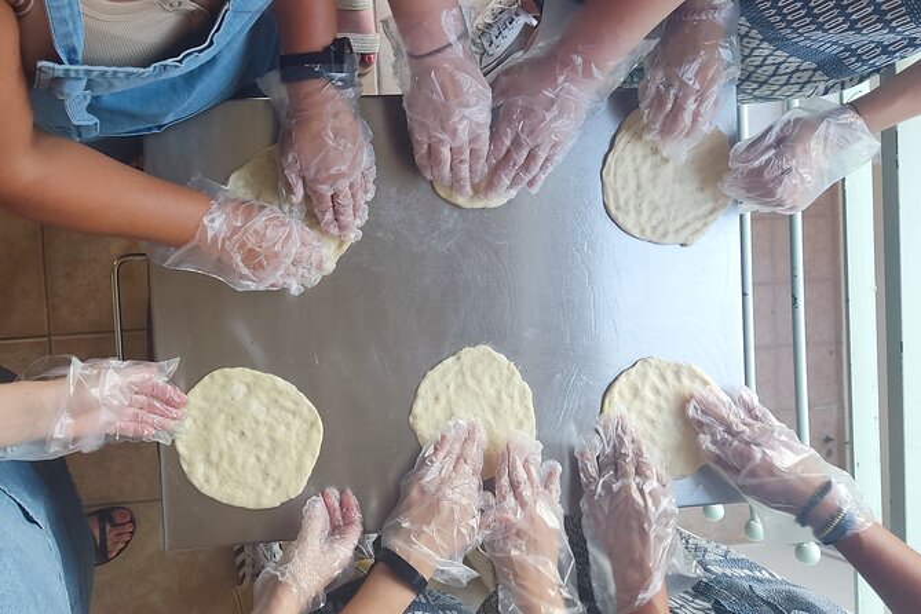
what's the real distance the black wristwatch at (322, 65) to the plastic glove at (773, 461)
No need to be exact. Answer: Approximately 61 centimetres
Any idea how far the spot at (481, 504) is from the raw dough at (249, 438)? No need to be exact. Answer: Approximately 25 centimetres
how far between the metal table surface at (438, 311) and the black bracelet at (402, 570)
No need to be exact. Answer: Approximately 27 centimetres
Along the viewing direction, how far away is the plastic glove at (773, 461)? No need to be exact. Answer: Approximately 100 centimetres
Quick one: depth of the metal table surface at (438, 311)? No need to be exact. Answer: Approximately 102 centimetres
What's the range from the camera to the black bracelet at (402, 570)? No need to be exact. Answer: Approximately 100 centimetres
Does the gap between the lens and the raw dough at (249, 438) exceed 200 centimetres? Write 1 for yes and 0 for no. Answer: 0
